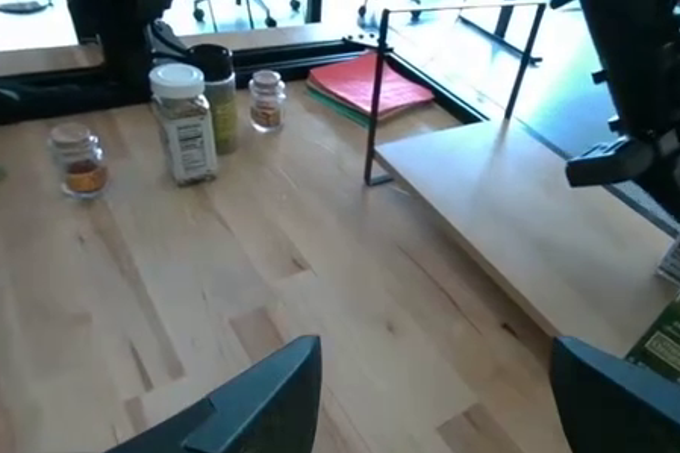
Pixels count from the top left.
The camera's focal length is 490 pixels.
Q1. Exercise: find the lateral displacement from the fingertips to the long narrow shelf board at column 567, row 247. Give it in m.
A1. right 0.147m

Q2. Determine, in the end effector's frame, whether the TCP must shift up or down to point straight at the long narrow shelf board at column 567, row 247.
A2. down

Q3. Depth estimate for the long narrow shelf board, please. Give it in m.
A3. 0.444m

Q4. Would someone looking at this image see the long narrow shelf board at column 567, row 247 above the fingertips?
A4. yes

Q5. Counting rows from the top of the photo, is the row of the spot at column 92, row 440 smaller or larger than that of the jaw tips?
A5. larger

